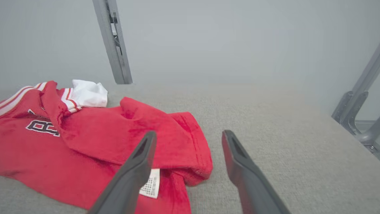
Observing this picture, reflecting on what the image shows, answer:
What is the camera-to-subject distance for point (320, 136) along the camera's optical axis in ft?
0.86

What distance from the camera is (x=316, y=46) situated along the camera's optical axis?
2.025ft

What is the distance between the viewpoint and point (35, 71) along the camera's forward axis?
2.238 feet

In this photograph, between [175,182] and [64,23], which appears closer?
[175,182]

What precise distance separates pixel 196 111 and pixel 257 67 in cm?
47.5

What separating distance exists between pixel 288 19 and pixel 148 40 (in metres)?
0.49

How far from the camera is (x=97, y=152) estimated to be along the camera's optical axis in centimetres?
18.6

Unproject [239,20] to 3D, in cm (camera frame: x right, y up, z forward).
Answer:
(16.9, 29.4, 59.2)

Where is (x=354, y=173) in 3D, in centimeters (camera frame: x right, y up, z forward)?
(21.1, -8.5, 20.1)

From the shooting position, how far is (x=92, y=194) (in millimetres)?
157

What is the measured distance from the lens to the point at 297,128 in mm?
276

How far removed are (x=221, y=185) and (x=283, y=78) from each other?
0.65m

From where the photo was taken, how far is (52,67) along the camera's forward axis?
0.67 m

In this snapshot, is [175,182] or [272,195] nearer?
[272,195]

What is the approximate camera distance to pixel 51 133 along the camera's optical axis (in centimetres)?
23.4

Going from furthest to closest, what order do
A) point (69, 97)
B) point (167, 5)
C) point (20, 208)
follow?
1. point (167, 5)
2. point (69, 97)
3. point (20, 208)

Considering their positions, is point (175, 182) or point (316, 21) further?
point (316, 21)

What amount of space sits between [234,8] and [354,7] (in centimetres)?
39.5

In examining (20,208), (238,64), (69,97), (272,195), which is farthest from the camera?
(238,64)

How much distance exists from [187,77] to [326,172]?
0.58 m

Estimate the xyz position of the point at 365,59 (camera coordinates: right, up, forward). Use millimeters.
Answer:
(670, 185, 626)

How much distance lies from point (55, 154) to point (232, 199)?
0.22m

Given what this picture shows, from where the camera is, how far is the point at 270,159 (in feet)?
0.71
